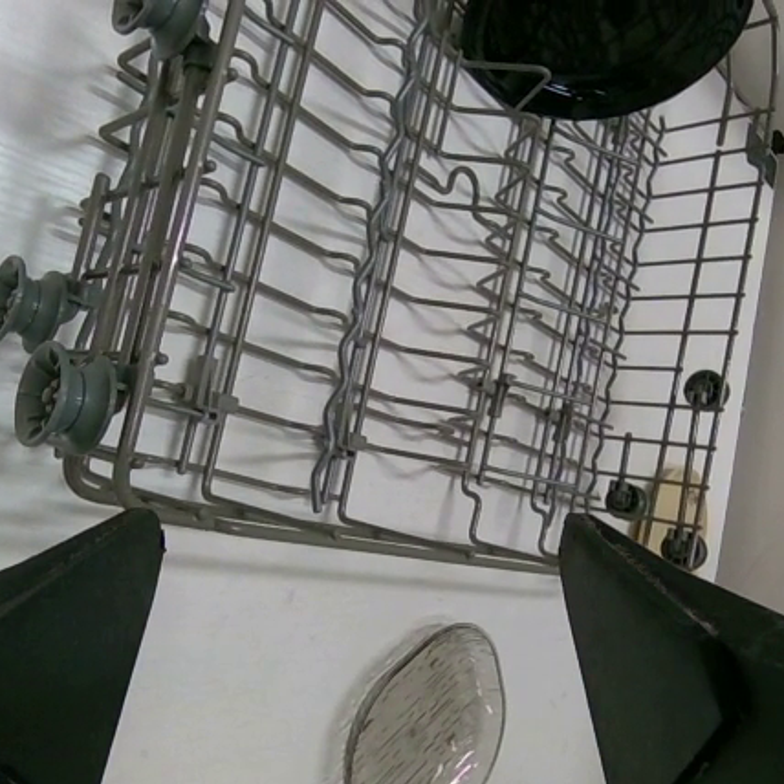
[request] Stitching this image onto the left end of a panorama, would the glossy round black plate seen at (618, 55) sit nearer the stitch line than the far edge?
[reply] Yes.
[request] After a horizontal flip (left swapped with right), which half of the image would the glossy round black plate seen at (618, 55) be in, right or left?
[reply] Left.
